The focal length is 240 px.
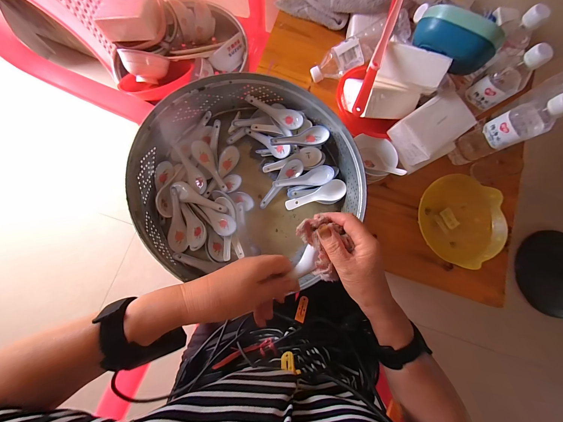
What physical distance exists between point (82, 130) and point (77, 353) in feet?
5.67

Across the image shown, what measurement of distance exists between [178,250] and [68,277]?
36.31 inches

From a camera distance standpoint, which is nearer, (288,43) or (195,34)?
(288,43)

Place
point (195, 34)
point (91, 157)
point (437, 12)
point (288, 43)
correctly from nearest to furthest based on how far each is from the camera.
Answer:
point (437, 12) < point (288, 43) < point (195, 34) < point (91, 157)

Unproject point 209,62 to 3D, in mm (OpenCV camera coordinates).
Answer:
(-190, -391, 627)

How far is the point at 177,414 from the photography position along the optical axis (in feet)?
0.74

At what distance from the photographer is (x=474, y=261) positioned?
18.97 inches

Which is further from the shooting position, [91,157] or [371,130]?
[91,157]

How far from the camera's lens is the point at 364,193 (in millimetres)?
416

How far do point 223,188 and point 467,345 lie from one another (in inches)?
71.90

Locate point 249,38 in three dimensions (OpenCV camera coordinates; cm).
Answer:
(-9.5, -51.4, 70.9)

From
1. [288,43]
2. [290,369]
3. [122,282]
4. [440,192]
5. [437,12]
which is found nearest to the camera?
[290,369]

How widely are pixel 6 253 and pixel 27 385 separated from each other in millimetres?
1256

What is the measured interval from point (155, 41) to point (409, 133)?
0.64 metres

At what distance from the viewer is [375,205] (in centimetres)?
57.3

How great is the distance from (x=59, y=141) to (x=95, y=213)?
66.5 cm

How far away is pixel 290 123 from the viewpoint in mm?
501

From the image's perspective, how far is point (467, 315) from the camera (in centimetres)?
147.9

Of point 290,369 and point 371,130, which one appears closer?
point 290,369

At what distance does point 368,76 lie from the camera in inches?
15.76

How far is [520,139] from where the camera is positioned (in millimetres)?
423

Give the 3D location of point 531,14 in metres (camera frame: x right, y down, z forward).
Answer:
(0.410, -0.323, 0.390)

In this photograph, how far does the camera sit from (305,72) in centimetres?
56.3
